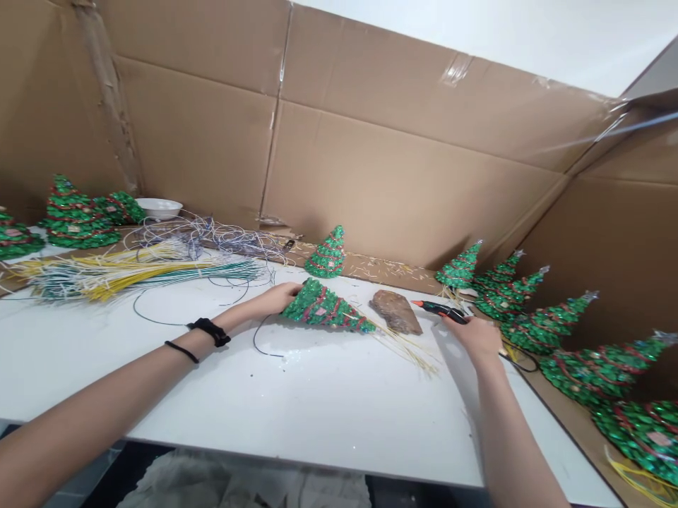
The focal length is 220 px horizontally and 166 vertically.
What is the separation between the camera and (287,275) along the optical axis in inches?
21.07

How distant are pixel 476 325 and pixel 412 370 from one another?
0.15 m

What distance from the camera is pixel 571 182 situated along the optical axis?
575 millimetres

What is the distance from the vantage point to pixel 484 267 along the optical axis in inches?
29.72

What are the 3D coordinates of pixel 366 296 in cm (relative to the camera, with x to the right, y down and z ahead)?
(6.4, 13.3, 53.0)

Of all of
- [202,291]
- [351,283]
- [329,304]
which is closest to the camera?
[329,304]

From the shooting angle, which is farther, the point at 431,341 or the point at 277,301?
the point at 431,341

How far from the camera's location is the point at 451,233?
700 millimetres

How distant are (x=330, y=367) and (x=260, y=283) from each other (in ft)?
0.83

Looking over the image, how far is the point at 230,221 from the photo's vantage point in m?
0.69

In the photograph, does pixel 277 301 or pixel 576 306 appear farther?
pixel 576 306

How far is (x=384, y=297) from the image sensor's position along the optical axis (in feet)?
1.76

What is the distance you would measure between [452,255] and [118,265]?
0.85 metres

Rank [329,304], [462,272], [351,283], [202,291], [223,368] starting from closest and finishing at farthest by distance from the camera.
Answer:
[223,368] → [329,304] → [202,291] → [351,283] → [462,272]

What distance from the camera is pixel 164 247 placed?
472 millimetres

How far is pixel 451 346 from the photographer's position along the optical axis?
447 mm

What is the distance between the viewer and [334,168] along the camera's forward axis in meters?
0.59

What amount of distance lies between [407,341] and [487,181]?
565 millimetres

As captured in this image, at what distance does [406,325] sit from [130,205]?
0.71m

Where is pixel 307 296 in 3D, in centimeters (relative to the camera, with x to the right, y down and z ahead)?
(-5.0, 8.9, 34.8)

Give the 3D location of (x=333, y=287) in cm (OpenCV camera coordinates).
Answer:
(-1.3, 10.9, 55.2)

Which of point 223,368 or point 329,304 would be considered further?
point 329,304

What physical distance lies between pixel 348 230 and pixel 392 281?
0.813 ft
